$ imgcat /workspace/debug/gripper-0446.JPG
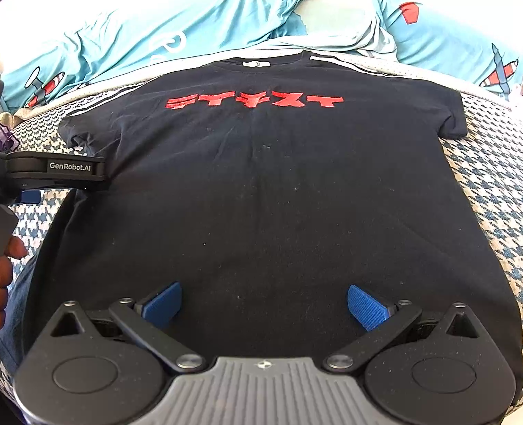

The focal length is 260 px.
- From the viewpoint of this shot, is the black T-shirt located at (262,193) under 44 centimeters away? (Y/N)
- Y
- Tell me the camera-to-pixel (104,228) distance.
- Pixel (104,228) sits about 18.0 centimeters away.
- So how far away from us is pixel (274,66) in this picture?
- 36.6 centimeters.
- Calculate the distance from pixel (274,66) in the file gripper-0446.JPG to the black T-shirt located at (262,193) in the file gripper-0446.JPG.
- 27.9 centimeters
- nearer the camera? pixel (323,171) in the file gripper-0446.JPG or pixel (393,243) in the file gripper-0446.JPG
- Pixel (393,243) in the file gripper-0446.JPG is closer to the camera.
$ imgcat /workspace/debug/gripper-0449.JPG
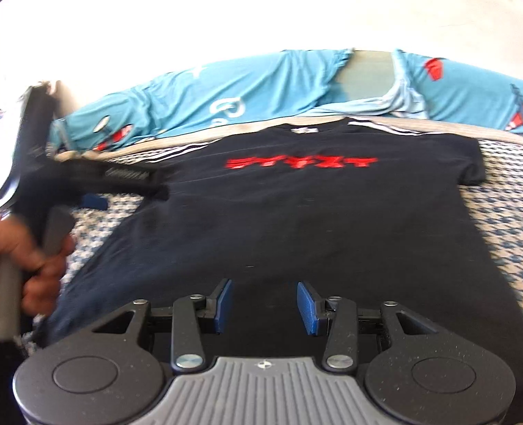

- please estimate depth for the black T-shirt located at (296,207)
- 28.1 centimeters from the camera.
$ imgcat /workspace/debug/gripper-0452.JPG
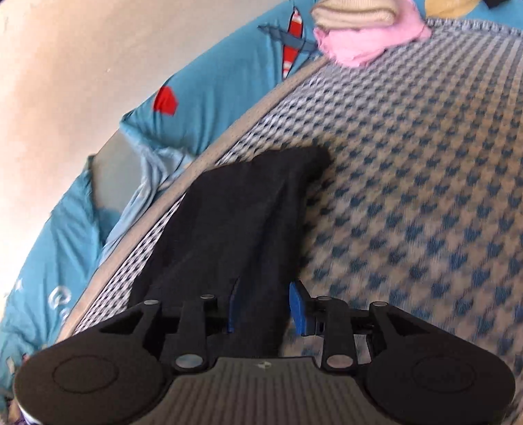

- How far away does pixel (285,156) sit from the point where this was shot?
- Looks like 28.9 centimeters.
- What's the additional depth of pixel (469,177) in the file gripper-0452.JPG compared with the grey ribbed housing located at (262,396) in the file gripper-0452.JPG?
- 12.1 centimeters farther.
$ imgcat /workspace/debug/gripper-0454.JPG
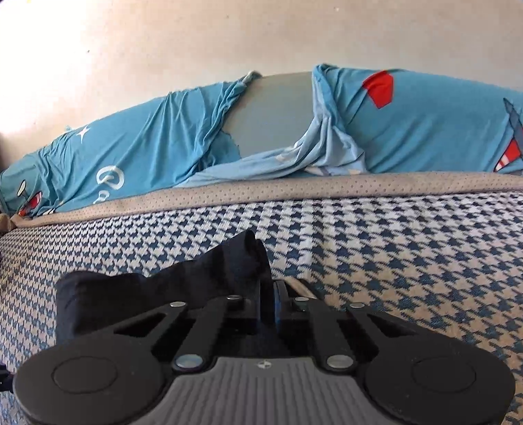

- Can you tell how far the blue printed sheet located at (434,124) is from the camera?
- The camera is 30.9 centimeters from the blue printed sheet located at (434,124).
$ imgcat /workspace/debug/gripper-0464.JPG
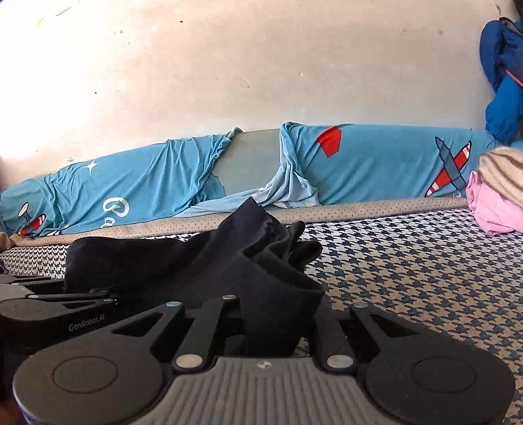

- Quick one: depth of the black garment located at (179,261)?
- It's roughly 20.8 centimeters from the lens.
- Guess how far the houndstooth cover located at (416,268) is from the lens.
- It's roughly 31.0 centimeters from the lens.
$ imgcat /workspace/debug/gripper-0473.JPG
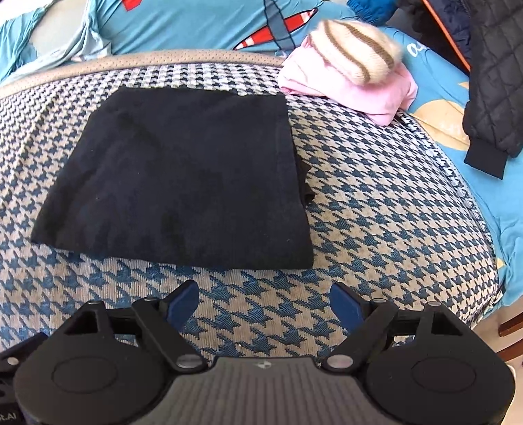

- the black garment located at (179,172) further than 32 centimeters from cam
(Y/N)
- N
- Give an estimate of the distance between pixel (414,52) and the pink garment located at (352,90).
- roughly 21.5 centimeters
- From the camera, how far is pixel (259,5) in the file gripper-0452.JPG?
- Roughly 49.8 centimeters.
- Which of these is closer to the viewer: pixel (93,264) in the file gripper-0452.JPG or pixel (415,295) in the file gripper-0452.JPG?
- It looks like pixel (415,295) in the file gripper-0452.JPG is nearer.
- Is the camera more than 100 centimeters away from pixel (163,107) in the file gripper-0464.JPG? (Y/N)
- N
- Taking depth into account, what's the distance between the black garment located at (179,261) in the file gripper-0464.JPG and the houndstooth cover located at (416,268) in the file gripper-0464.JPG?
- Just about 30.8 centimeters.
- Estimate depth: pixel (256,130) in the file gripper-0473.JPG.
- 26.4 centimeters.
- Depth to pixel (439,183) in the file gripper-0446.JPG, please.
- 19.7 centimeters from the camera.
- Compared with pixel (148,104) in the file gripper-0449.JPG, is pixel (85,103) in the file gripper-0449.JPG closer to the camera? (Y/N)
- N
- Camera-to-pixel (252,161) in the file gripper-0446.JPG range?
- 22.2 centimeters, roughly.
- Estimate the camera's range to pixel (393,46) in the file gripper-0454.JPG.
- 34.2 centimeters or so.
